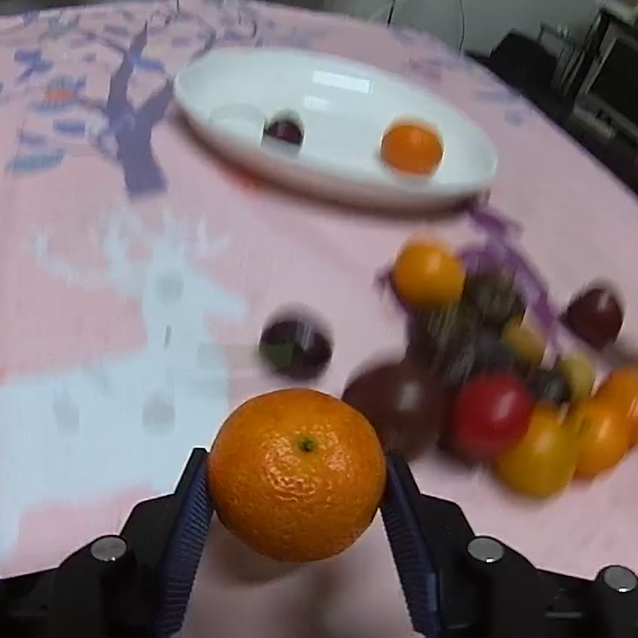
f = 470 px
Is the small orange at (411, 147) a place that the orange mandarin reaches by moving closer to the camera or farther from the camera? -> Farther
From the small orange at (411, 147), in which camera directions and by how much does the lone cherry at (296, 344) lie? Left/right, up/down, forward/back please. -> Left by 8.1 cm, down by 13.9 cm, back by 11.7 cm
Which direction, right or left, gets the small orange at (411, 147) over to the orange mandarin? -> Left
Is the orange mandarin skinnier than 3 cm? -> No
